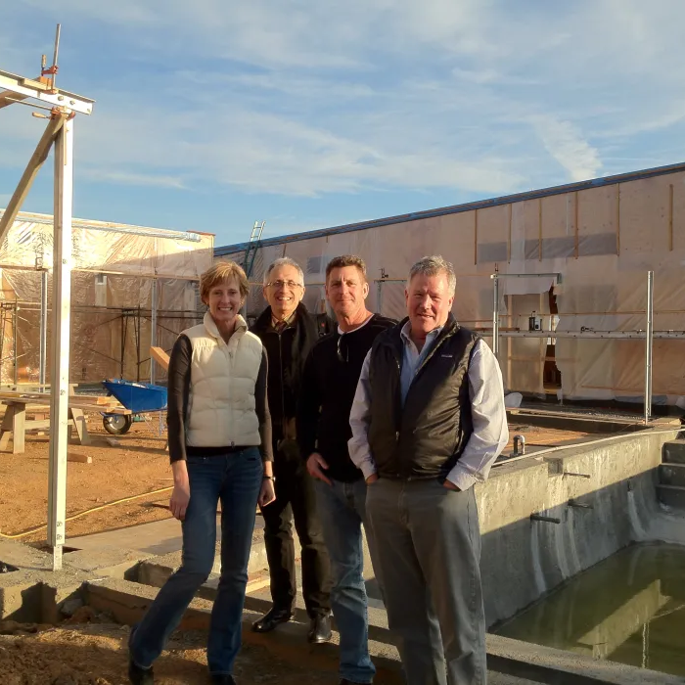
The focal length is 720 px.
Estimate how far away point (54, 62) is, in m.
4.219
